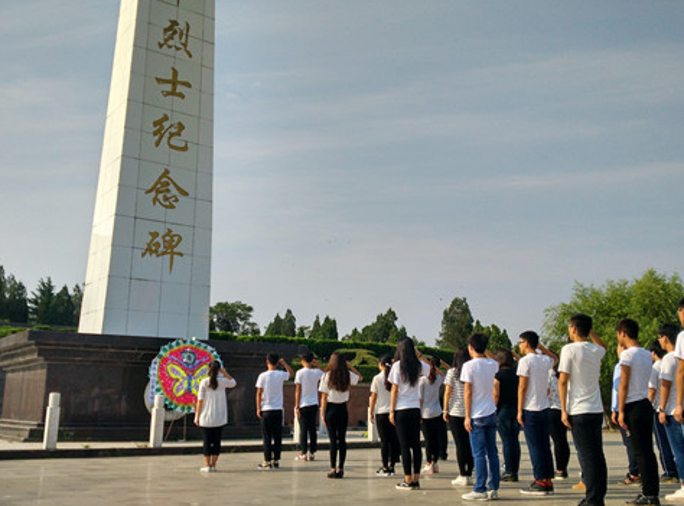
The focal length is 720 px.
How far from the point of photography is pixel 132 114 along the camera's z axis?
56.1 feet

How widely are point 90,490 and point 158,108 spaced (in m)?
11.3

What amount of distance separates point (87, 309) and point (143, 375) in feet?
7.70

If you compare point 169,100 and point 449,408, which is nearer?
point 449,408

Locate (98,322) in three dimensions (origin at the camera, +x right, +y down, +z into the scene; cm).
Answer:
(-541, 154, 1633)

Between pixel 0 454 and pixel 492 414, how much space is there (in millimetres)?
8796

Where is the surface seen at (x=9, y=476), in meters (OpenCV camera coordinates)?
(-4.33, 2.91, 9.65)

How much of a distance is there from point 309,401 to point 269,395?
817 millimetres

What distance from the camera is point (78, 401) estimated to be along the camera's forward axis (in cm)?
1533

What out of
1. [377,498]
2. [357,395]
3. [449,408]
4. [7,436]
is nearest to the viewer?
[377,498]

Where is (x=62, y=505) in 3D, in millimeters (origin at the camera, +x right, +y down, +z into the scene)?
(-2602, 2354, 6905)

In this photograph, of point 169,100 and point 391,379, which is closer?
point 391,379

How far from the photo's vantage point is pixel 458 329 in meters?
72.9

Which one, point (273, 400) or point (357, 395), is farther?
point (357, 395)

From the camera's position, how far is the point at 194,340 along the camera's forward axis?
16.3 m

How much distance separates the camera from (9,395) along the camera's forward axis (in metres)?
17.3

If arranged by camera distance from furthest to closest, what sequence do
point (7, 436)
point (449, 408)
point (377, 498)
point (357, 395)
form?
point (357, 395) > point (7, 436) > point (449, 408) > point (377, 498)

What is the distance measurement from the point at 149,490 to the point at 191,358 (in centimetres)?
826

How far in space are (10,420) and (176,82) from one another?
8713 millimetres

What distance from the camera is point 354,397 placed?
104 feet

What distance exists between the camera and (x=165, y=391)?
51.4 feet

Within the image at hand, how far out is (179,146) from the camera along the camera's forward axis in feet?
57.8

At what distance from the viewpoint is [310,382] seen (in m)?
11.3
